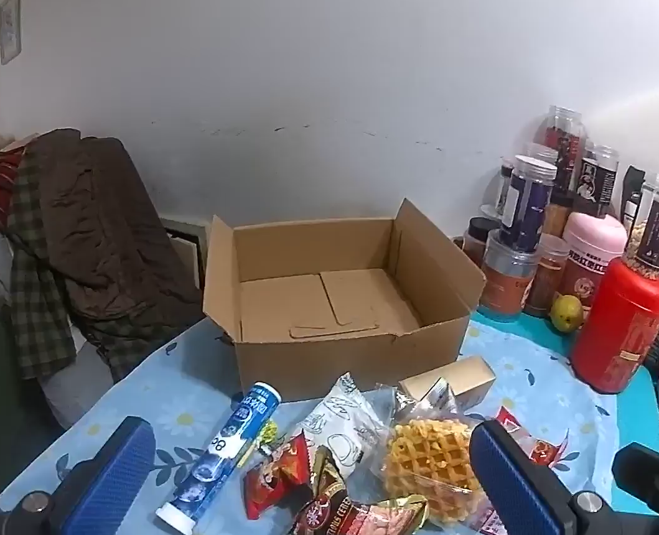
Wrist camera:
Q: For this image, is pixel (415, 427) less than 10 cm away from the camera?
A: No.
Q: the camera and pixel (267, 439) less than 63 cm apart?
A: Yes.
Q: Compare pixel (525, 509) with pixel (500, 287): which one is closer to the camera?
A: Pixel (525, 509).
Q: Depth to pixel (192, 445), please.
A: About 29.7 cm.
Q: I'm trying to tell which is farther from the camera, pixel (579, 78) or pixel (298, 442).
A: Pixel (579, 78).
